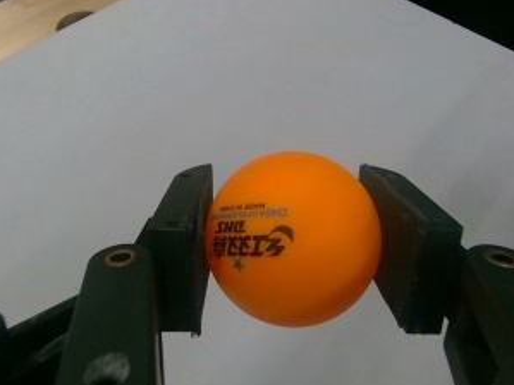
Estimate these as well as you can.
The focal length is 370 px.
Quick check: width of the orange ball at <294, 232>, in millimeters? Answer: Approx. 41 millimeters.
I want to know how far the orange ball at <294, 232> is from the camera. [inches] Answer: Approx. 3.1 inches.
